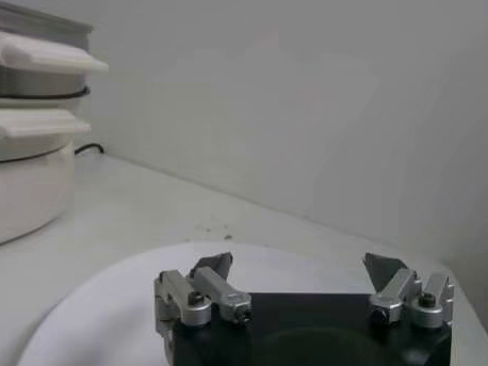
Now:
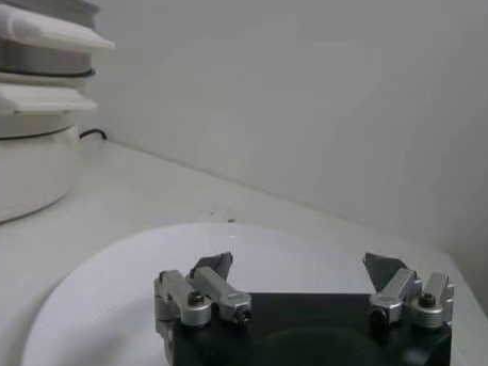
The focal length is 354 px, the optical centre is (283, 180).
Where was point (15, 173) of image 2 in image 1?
[7, 196]
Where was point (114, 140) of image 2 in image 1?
[111, 154]
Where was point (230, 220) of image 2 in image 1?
[227, 236]
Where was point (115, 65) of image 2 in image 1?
[112, 79]
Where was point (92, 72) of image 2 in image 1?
[86, 91]
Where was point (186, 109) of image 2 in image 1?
[184, 123]
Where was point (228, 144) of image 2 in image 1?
[225, 158]
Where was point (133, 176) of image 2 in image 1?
[130, 192]
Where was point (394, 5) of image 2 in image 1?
[390, 19]
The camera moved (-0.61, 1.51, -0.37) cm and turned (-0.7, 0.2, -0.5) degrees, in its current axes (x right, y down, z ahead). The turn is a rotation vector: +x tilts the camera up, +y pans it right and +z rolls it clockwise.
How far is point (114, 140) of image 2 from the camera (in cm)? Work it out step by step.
Same point in image 1: (111, 154)
Lens distortion: small
Corrected for the turn = (111, 154) rotated by (0.7, -0.2, 0.5) degrees = (110, 148)
Disparity in y = 148 - 140 = 8 px, too small to triangulate
Depth by eye ≈ 65.6 cm
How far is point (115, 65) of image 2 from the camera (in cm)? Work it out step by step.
Same point in image 1: (112, 79)
Lens distortion: small
Corrected for the turn = (112, 79) rotated by (0.7, -0.2, 0.5) degrees = (111, 73)
Disparity in y = 73 - 65 = 8 px, too small to triangulate
Depth by eye ≈ 62.5 cm
